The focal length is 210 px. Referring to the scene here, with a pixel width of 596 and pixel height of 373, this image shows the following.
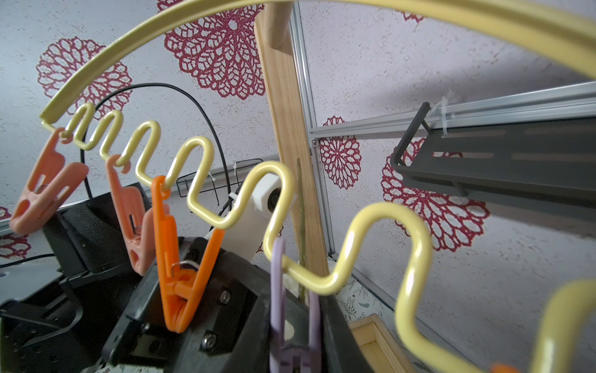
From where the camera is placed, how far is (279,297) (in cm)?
7.7

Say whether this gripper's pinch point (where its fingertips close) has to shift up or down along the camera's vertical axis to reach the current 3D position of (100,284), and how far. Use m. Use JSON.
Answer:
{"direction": "down", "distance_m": 0.026}

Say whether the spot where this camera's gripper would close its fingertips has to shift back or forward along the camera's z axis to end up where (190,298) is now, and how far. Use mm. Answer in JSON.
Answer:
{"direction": "forward", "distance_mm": 19}

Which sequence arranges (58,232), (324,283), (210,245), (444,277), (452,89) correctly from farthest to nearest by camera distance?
(444,277) > (452,89) > (58,232) > (210,245) > (324,283)

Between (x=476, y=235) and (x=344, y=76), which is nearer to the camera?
(x=476, y=235)

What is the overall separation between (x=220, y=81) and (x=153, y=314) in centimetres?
61.5

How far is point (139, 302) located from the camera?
0.111 meters

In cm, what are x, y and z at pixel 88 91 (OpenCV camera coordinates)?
(-49.4, -20.2, 49.6)

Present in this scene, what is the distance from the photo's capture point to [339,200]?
693 mm

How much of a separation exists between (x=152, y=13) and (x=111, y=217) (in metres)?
0.603

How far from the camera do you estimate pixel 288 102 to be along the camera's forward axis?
1.012 ft

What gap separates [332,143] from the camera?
25.55 inches

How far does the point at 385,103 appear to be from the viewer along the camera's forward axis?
1.432ft

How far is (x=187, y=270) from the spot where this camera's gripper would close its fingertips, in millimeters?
67

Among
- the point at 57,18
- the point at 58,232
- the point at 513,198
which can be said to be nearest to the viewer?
the point at 58,232

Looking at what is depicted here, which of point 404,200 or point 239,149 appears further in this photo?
point 239,149

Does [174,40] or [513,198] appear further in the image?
[174,40]

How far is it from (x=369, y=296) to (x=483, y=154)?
0.446m

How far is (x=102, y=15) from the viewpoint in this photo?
0.487 metres

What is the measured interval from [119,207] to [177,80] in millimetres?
535

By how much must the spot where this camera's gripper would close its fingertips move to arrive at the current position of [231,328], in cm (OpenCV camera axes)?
(-3.8, 2.9, 2.6)

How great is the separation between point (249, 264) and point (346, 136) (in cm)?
50.2

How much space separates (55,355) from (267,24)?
346 mm

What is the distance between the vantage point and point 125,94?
522 millimetres

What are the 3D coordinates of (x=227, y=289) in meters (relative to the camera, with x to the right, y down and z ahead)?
(-0.042, 0.062, 0.128)

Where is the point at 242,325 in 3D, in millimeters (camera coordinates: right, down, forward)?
(-33, 82, 128)

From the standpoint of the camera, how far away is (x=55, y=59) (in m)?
0.466
